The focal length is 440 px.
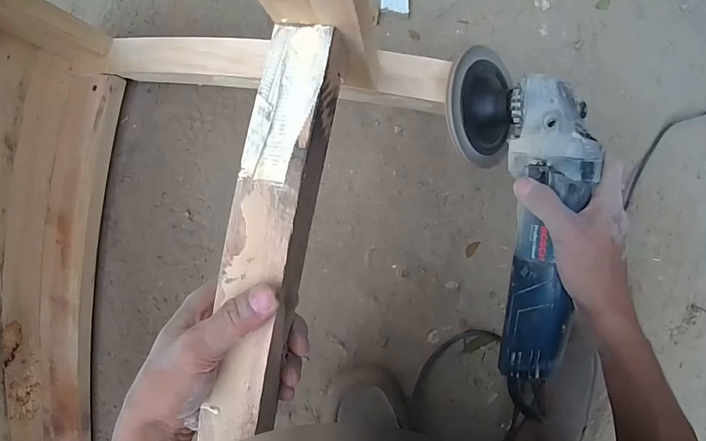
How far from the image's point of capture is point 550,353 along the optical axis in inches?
13.00

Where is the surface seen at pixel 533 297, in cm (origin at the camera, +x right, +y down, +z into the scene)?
(14.9, 6.3, 33.1)

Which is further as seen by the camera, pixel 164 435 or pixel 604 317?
pixel 604 317

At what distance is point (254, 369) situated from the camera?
0.24 metres

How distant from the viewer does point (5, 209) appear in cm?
36.1

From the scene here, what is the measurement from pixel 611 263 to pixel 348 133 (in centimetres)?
32.4

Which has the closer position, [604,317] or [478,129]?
[604,317]

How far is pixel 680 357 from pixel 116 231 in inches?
34.52

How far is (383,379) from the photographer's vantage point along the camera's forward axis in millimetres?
479

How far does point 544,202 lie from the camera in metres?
0.30

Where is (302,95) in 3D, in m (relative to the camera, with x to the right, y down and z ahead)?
(-0.028, -0.071, 0.239)

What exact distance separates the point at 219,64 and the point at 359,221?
233mm

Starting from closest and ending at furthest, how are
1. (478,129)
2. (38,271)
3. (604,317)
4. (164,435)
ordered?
(164,435)
(604,317)
(478,129)
(38,271)

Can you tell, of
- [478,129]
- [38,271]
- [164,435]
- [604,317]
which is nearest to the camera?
[164,435]

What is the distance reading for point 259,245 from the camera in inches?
9.50

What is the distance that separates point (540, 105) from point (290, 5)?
20.1 cm

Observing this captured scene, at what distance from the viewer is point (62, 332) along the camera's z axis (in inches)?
16.75

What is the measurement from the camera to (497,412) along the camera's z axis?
21.14 inches

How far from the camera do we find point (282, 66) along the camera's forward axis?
0.787 ft

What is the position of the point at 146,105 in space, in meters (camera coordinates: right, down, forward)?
(-0.246, -0.139, 0.465)

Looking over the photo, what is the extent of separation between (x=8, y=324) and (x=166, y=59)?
356 mm

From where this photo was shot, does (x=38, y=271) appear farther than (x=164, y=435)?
Yes

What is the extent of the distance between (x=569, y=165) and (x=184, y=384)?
0.962ft
